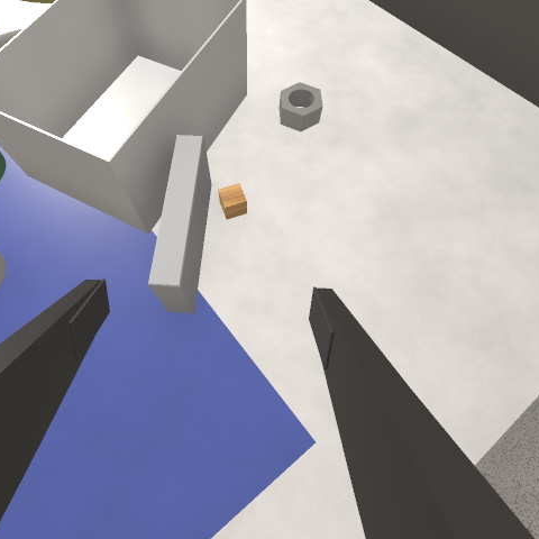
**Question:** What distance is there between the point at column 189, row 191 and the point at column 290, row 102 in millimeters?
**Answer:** 175 millimeters

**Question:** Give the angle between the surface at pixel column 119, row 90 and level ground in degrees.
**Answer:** 0 deg

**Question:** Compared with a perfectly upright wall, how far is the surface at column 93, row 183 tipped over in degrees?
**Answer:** 0 deg

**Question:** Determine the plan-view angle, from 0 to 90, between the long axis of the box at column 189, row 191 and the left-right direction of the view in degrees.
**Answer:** 87 deg

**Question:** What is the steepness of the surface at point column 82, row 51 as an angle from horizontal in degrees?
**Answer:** 90 deg

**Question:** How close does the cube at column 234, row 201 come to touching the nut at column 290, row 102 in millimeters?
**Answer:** 94 millimeters

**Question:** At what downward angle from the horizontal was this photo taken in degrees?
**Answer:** 67 deg

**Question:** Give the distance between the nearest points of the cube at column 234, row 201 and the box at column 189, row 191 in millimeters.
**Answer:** 9 millimeters

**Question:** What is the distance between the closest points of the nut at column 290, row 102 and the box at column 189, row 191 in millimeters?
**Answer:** 98 millimeters

